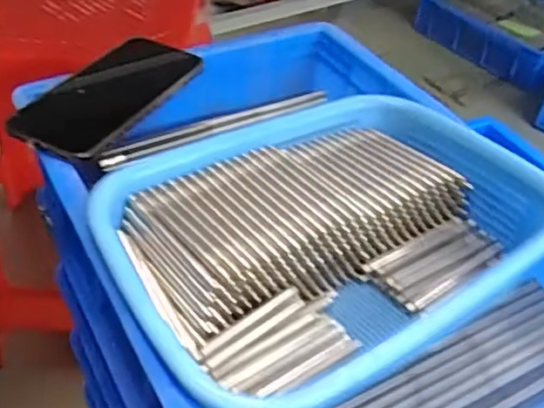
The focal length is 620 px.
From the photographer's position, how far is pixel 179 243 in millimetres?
380

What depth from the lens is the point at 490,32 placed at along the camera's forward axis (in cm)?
169.0

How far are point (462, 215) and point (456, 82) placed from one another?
1.291 meters

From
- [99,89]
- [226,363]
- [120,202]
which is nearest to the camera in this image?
[226,363]

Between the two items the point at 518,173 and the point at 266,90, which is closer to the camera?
the point at 518,173

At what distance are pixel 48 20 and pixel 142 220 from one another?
1.226 feet

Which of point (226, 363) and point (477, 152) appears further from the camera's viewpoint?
point (477, 152)

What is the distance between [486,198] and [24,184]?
31.44 inches

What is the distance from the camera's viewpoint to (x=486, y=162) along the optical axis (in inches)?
17.97

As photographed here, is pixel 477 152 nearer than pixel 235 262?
No

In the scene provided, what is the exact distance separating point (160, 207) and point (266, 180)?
0.080 metres

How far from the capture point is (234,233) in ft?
1.290

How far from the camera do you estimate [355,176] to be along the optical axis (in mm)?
461

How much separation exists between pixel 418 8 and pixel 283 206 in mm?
1561

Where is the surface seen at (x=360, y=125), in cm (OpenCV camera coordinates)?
(7.3, -6.5, 51.9)

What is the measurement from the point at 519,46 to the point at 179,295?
5.081 ft

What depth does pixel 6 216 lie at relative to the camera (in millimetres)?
1089

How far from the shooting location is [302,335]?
1.260 feet

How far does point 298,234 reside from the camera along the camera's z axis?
0.404 metres

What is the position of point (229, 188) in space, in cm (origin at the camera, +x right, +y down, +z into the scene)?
(-2.9, -1.0, 42.6)

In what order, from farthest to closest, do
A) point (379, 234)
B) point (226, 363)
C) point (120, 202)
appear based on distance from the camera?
point (379, 234) > point (120, 202) > point (226, 363)

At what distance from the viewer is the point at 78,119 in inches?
31.28

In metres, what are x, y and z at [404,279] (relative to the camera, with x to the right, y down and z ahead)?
(0.091, 0.052, 0.430)
